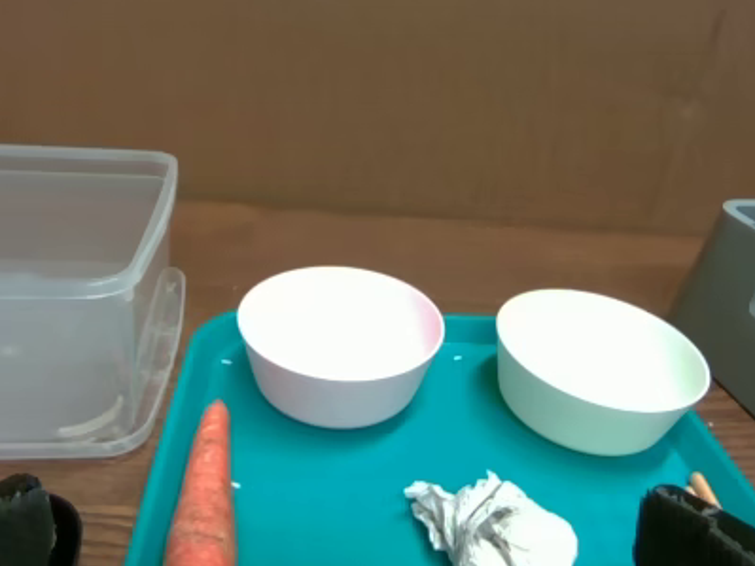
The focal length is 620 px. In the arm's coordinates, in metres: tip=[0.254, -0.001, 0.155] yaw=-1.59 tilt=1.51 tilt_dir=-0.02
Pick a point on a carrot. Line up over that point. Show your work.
Carrot: pixel (197, 506)
Where the gripper would land: below the picture
Error right in the picture ≈ -0.049 m
Error up in the picture ≈ 0.113 m
Picture right, in the arm's axes = (cos(yaw), sin(yaw)) = (cos(-1.59), sin(-1.59)) = (-0.019, -1.000)
Picture up, in the arm's axes = (-sin(yaw), cos(yaw)) = (1.000, -0.019)
Move = error right × picture right + error up × picture up = -0.049 × (-0.019, -1.000) + 0.113 × (1.000, -0.019) = (0.114, 0.047) m
New position = tip + move = (0.254, -0.001) + (0.114, 0.047) = (0.368, 0.046) m
Length of the move = √(0.114² + 0.047²) = 0.123 m
Lined up before the move (within 0.02 m)? 0.123 ≥ 0.02, so no
